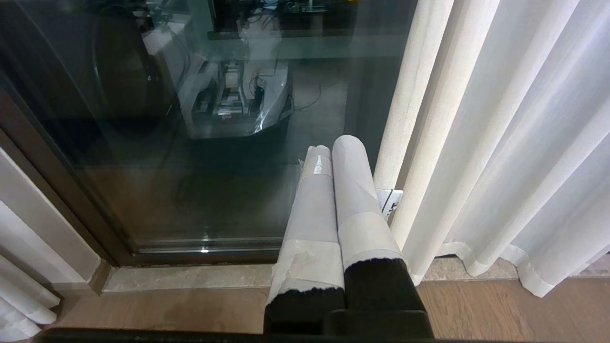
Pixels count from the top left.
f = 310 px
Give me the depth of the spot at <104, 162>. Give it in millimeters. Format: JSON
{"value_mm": 750}
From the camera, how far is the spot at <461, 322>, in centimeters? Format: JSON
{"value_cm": 85.8}
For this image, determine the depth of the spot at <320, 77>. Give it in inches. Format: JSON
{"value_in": 23.4}
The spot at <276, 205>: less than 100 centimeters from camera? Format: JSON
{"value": true}
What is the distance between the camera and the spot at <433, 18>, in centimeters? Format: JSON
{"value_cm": 36.8}
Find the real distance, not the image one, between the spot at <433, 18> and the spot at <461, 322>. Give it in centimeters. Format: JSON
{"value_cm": 83.2}
